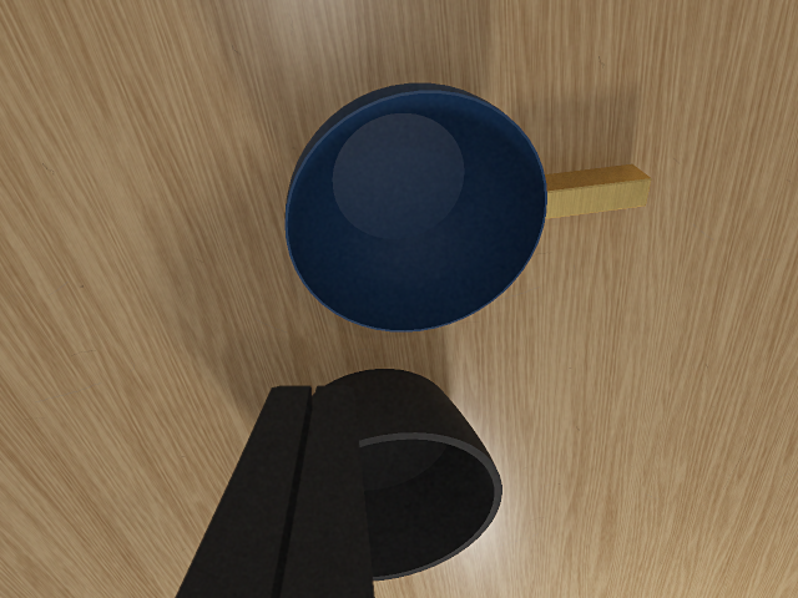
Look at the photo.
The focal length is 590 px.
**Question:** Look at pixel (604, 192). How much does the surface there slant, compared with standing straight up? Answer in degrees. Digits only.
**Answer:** 88

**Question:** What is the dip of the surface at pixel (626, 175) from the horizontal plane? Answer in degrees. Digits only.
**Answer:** 89

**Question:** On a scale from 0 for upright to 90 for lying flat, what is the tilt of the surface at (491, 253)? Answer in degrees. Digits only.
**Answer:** 20

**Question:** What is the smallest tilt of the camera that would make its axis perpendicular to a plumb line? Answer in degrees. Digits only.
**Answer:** 54

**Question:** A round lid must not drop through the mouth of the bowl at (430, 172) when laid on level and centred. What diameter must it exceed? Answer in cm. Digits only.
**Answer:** 11.0

